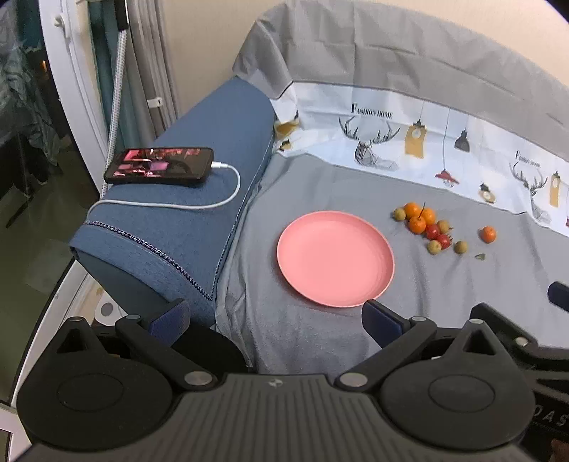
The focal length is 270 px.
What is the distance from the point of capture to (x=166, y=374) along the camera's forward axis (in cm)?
6.1

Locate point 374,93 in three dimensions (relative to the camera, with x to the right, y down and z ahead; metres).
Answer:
(0.270, -0.403, 0.624)

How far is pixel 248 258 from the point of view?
42.1cm

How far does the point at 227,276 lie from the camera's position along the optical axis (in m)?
0.394

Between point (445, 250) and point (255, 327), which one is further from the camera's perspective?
point (445, 250)

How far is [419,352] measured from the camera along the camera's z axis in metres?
0.073

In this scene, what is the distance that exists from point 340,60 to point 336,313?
640 mm

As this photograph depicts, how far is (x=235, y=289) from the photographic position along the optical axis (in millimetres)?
387

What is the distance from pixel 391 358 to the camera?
0.223 ft

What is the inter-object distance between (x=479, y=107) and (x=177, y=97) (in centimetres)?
113.0

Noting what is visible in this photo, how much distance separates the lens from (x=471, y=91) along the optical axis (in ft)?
1.762

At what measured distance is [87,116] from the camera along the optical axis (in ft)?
2.471

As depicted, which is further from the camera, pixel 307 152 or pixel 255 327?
pixel 307 152

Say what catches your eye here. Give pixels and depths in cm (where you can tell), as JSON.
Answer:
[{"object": "white cable", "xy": [213, 206]}, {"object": "blue fabric armrest", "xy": [185, 199], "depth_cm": 32.8}, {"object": "black smartphone", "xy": [160, 165], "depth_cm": 34.0}]

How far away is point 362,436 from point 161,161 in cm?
38.7

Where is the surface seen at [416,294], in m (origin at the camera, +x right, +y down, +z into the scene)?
(0.233, 0.095, 0.397)

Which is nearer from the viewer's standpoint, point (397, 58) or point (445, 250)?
point (445, 250)

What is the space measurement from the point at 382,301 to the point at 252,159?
1.182 feet
